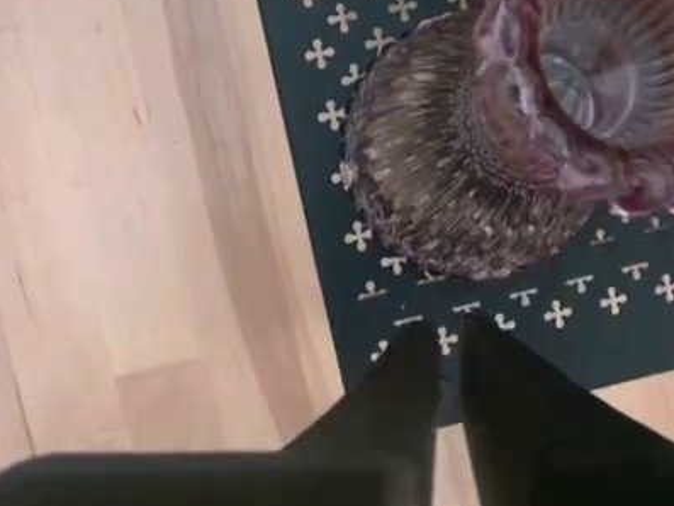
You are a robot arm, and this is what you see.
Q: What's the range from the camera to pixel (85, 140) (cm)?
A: 28.6 cm
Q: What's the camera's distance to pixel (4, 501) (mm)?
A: 38 mm
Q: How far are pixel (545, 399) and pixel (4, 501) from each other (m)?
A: 0.057 m
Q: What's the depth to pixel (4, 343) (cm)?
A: 29.3 cm
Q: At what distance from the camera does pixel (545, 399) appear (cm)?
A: 6.8 cm
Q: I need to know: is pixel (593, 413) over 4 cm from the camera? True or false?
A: true
